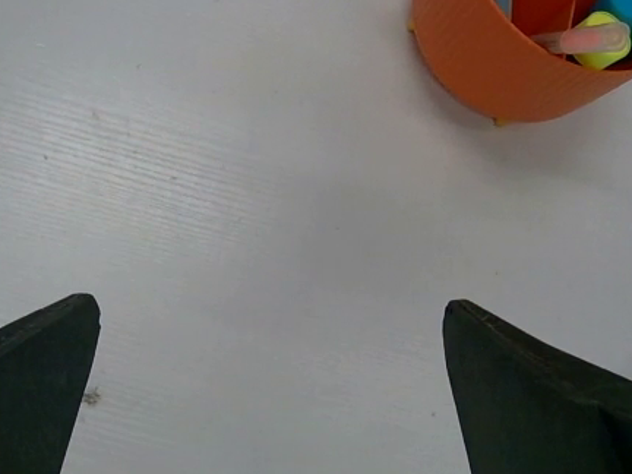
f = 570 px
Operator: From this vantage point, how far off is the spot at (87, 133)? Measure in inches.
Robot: Approximately 12.8 inches
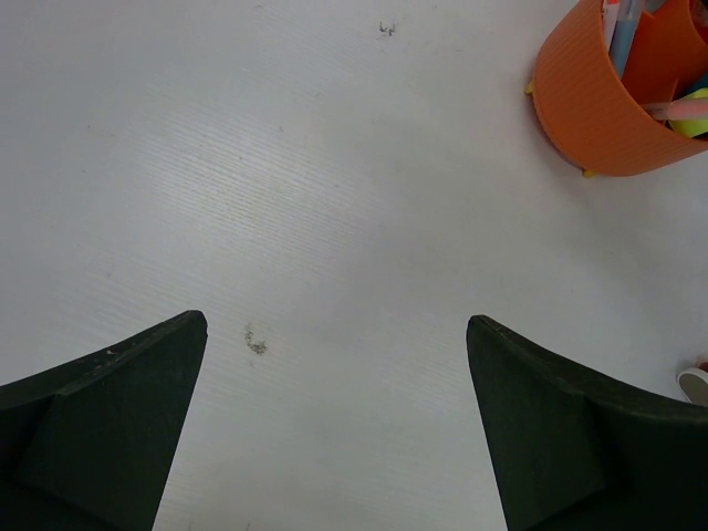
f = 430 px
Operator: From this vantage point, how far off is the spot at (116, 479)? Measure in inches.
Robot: Approximately 3.7 inches
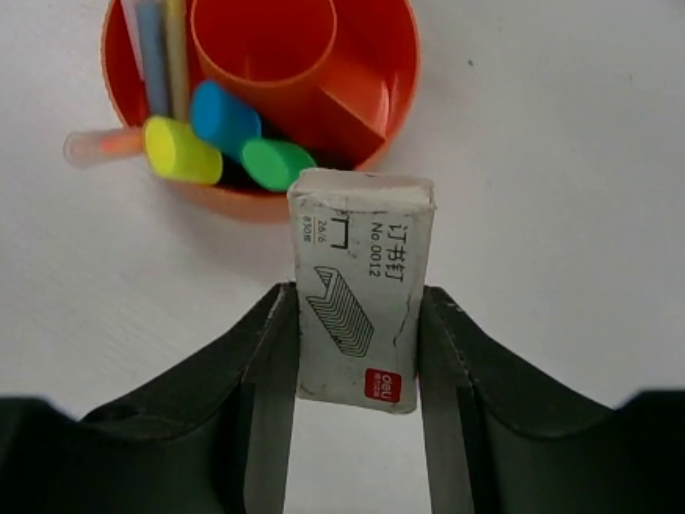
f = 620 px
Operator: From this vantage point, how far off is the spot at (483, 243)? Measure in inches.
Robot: Approximately 15.0 inches
